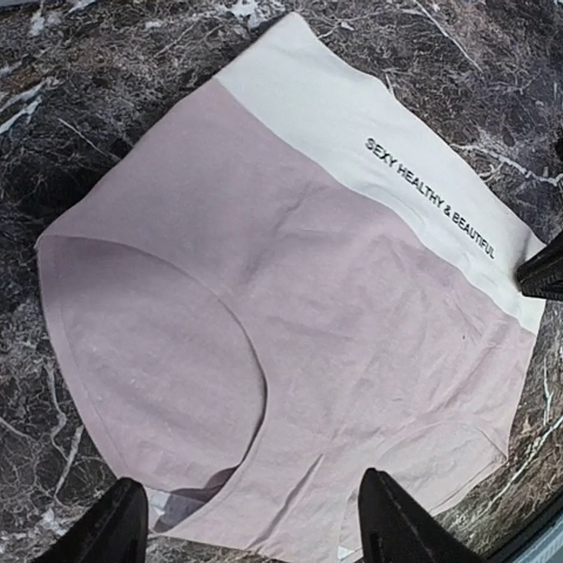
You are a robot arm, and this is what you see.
Input: Determine whether the underwear at (290, 306) is within 0.23m of the end-effector fingertips. Write 1 for yes and 0 for no.
Output: 1
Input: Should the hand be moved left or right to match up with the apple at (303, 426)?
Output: Not in frame
